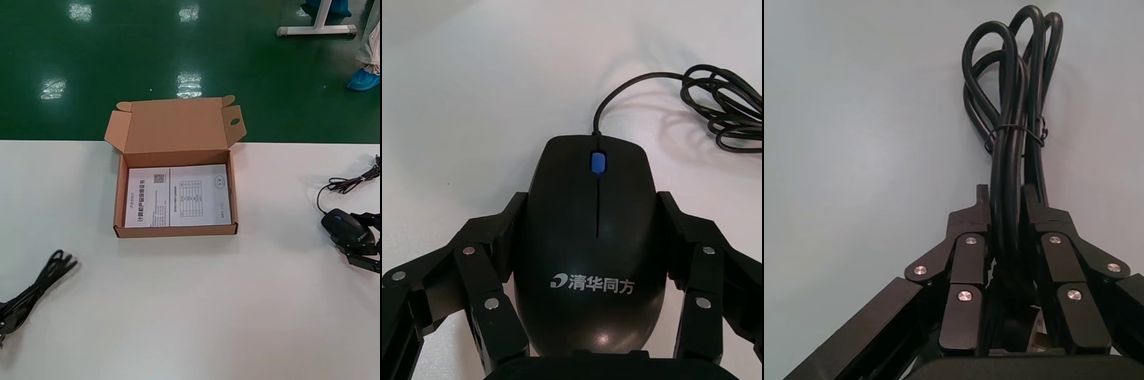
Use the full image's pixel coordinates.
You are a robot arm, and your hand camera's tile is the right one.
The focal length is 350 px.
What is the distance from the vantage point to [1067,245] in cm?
11.4

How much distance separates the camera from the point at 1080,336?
0.078 m

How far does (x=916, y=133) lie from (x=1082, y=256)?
0.409ft

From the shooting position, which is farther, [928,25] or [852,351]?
[928,25]

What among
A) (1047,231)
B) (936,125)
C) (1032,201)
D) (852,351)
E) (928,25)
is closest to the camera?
(852,351)

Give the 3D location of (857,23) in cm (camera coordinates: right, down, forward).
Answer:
(-6.8, -11.8, 25.1)

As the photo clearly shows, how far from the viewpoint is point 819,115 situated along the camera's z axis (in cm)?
22.3

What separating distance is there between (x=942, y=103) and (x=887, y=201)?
0.221 ft

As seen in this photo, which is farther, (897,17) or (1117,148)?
(897,17)

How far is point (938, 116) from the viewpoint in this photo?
20.4cm

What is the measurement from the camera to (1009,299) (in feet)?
0.465

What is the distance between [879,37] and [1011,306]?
0.647 feet

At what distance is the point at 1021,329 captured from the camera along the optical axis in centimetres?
13.7

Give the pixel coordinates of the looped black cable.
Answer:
(1011,102)

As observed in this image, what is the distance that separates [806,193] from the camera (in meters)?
0.201

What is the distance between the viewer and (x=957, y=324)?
8.5 cm

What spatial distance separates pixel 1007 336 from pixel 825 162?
141 millimetres

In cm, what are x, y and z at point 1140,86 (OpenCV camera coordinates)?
(10.4, -5.8, 18.4)
